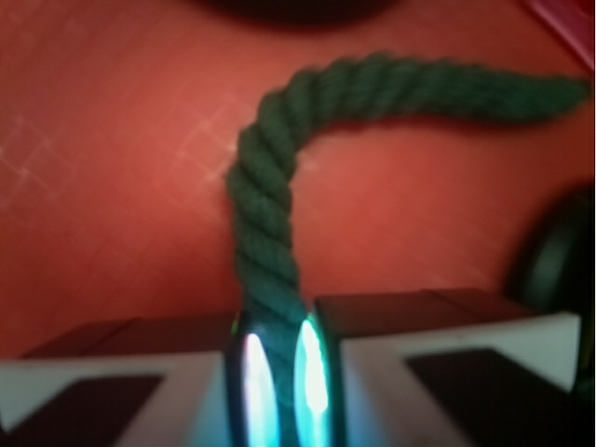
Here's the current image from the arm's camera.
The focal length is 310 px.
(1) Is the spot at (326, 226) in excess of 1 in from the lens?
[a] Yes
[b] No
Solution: a
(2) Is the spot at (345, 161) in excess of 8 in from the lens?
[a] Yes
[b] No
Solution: b
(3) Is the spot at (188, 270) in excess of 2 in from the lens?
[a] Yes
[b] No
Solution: a
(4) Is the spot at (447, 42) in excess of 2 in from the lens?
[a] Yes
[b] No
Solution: a
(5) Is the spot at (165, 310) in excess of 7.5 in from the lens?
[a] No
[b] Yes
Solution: a
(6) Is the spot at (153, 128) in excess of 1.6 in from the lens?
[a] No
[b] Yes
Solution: b
